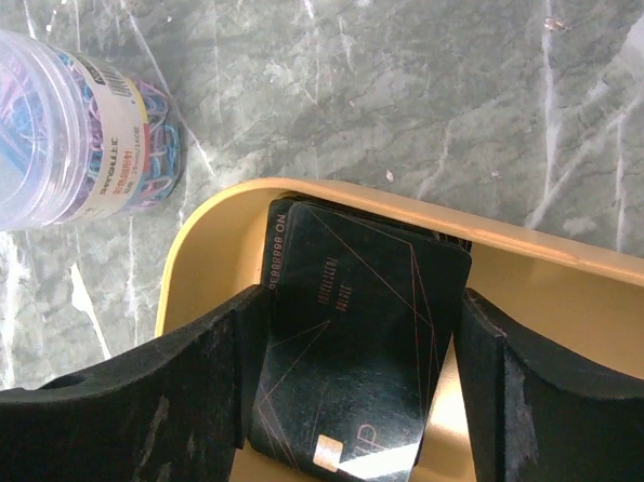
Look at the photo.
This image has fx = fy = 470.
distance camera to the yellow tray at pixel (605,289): 13 cm.
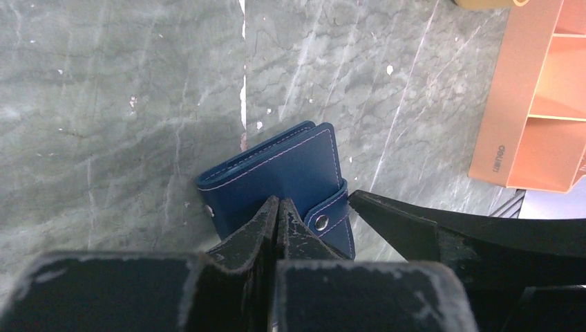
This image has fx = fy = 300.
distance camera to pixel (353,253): 20 cm.
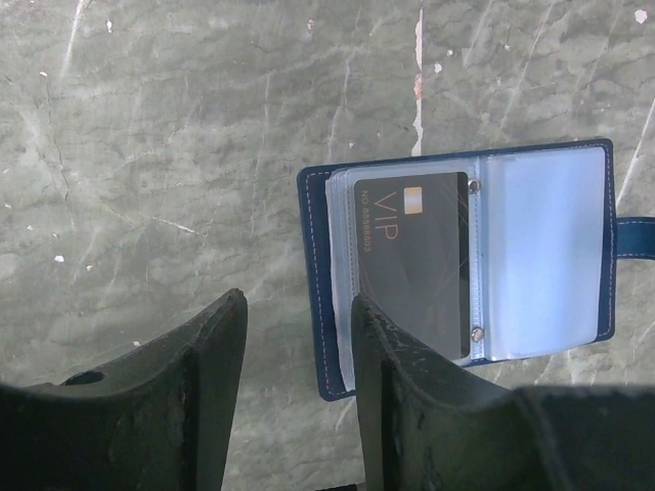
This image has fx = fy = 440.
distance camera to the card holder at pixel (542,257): 21 cm.
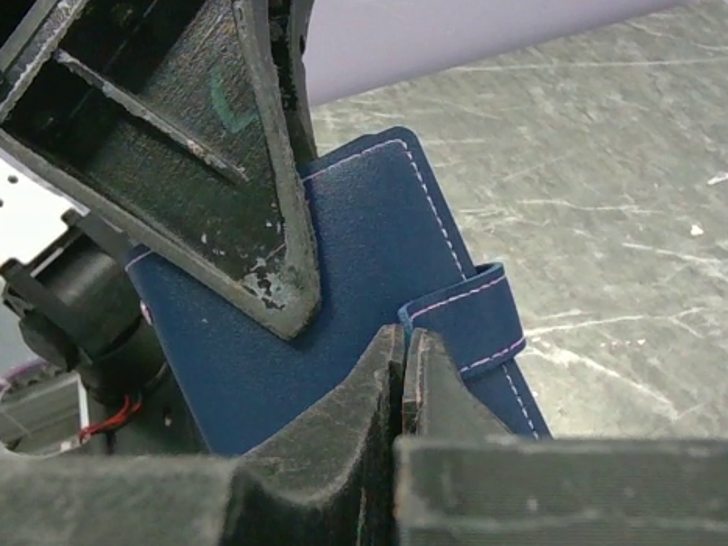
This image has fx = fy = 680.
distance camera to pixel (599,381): 49 cm.
